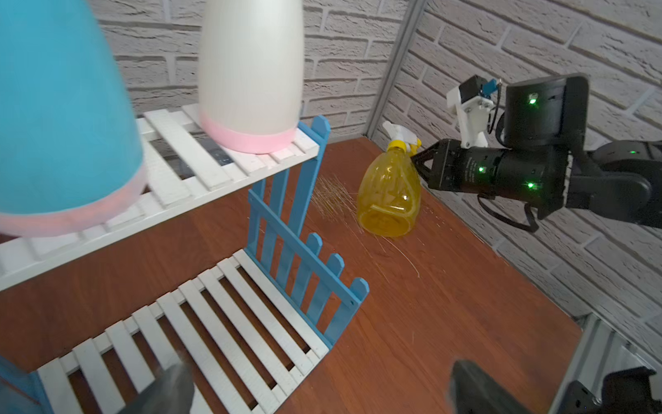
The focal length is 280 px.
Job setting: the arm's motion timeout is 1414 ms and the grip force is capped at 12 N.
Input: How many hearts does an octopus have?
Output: An octopus has three hearts.
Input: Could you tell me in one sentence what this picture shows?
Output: A black robot arm holds a yellow spray bottle beside a small blue and white slatted shelf with two rounded containers on top.
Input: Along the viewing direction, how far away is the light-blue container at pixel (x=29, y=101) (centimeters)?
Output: 10.3 cm.
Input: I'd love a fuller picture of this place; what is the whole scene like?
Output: A slatted shelf with white boards and blue picket-style ends stands on a reddish-brown wood-look surface, with a blue and a white container on its upper level, both with pink bases. To the right, a black robot arm with small green lights grips a translucent yellow spray bottle. Pale brick-patterned walls meet in a corner behind it all.
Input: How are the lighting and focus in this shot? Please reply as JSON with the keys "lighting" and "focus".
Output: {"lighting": "soft and fairly dim", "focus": "mostly clear, with blurry dark shapes at the bottom edge"}
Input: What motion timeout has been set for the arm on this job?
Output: 1414 ms
